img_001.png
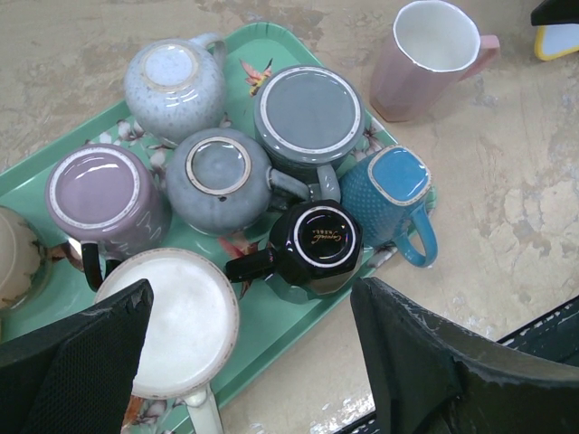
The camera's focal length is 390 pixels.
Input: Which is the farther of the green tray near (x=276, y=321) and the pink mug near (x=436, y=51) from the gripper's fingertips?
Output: pink mug
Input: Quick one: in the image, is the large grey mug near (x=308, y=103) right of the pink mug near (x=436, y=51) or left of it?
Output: left
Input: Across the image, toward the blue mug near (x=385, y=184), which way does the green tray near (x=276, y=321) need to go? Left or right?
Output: right
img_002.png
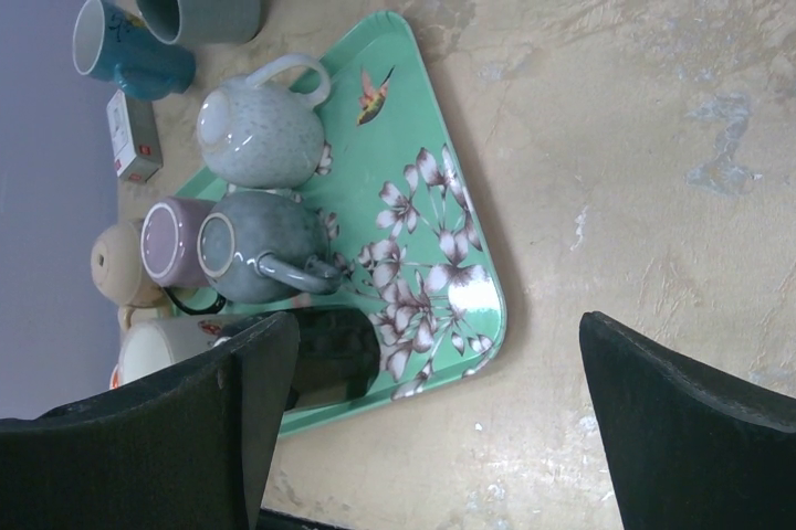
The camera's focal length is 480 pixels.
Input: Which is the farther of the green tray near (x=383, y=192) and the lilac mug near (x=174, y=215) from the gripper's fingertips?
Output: lilac mug
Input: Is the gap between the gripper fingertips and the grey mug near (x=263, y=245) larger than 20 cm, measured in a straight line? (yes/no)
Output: yes
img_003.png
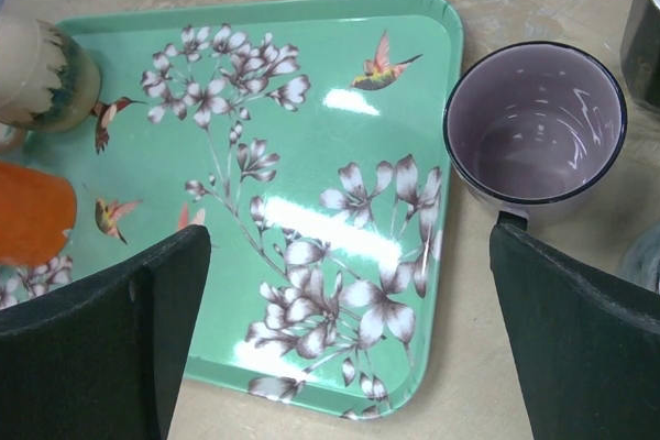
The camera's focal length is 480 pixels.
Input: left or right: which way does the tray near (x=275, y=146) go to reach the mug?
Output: left
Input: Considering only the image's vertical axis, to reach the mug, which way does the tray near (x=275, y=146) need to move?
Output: up
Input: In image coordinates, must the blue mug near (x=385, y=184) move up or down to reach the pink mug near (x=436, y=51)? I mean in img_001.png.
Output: up
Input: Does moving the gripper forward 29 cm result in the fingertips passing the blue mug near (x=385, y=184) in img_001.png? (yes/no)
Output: yes
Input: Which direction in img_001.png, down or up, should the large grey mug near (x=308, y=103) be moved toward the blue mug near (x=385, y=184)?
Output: down
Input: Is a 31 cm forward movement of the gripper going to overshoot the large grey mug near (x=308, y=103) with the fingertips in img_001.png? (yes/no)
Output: yes
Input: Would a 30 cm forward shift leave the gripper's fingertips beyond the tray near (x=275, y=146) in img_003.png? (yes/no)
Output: yes
